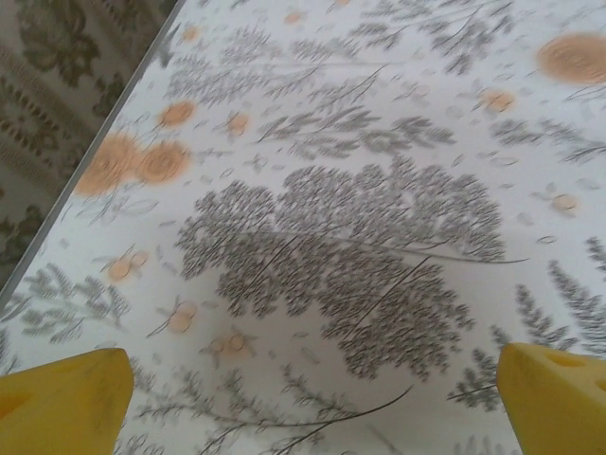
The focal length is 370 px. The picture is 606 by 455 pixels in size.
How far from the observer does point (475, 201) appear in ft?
0.565

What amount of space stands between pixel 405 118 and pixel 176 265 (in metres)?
0.145

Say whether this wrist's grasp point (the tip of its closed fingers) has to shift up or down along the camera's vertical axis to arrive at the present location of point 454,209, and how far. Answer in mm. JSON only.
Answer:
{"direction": "up", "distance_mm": 43}

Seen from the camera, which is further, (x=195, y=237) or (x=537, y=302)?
(x=195, y=237)

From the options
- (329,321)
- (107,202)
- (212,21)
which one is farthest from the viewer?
(212,21)

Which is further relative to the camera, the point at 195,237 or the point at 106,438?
the point at 195,237

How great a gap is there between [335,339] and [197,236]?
0.294 ft

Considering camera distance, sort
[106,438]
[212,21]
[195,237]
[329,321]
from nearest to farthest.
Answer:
1. [106,438]
2. [329,321]
3. [195,237]
4. [212,21]

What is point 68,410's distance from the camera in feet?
0.236

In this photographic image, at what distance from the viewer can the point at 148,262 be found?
0.191 m

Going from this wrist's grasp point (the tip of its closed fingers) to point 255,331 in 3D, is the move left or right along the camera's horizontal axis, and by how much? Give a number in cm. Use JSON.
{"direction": "left", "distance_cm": 2.4}

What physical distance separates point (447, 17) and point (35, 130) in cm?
29.9

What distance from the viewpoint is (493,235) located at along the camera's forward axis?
16.3 cm

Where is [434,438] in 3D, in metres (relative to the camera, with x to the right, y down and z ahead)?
(0.047, 0.077, 0.133)

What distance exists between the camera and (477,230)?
0.543ft

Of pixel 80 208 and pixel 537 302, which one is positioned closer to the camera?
pixel 537 302

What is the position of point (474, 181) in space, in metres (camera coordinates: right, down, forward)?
(0.081, -0.022, 0.177)

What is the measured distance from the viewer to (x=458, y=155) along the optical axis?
18.5cm

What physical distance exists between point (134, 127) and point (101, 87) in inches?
4.53

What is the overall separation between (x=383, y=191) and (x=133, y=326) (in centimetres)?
13.8

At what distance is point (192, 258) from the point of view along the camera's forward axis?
187 millimetres

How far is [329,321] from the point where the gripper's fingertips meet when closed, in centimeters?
6.7

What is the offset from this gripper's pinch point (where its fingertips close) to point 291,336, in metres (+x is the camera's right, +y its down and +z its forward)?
(-0.008, 0.012, 0.066)

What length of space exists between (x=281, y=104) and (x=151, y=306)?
0.137m

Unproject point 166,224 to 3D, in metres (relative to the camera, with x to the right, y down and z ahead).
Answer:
(-0.076, -0.002, 0.201)

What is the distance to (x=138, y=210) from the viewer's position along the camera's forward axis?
8.21 inches

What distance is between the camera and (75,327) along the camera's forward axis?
181 mm
